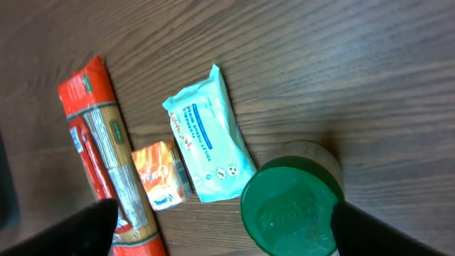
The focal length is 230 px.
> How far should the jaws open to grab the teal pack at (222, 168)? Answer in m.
Looks like 0.066 meters.
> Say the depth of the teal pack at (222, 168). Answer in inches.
9.2 inches, roughly.
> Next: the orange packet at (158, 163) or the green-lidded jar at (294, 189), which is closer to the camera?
The green-lidded jar is in front.
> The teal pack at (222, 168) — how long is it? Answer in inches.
Best guess, 4.9 inches.
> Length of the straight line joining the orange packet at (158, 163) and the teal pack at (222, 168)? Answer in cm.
My estimate is 7.7 centimeters.
